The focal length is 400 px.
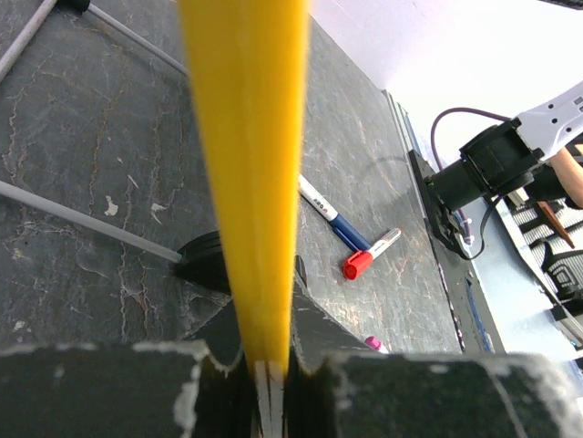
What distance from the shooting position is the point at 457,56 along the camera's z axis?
768mm

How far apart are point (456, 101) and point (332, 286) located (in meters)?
0.71

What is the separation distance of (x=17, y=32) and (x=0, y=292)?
5.38 inches

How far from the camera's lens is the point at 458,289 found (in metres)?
0.48

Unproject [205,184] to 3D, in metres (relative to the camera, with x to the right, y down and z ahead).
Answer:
(-0.052, -0.021, 0.236)

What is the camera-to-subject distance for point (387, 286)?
34.5cm

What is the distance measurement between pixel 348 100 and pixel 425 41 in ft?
0.99

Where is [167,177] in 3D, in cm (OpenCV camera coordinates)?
(-6.8, -2.3, 21.4)

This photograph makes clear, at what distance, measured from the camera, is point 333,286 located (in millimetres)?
281

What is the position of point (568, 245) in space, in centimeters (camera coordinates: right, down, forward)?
(239.4, 23.3, 346.3)

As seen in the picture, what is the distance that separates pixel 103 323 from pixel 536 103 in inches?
38.28

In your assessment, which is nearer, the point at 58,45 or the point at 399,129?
the point at 58,45

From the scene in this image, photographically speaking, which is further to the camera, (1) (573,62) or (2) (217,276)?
(1) (573,62)

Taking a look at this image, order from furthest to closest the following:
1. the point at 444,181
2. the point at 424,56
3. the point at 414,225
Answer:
1. the point at 424,56
2. the point at 444,181
3. the point at 414,225

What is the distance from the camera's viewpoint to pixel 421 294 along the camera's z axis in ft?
1.28

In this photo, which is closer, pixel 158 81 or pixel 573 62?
pixel 158 81

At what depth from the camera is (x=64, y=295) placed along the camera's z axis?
0.14 meters

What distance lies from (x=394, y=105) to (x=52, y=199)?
28.53 inches

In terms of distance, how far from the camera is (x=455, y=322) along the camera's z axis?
0.42m

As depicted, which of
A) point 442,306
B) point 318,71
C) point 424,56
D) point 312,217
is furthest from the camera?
point 424,56

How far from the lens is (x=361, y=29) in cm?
72.2

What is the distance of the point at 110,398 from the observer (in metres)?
0.03

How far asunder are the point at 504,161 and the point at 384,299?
12.45 inches
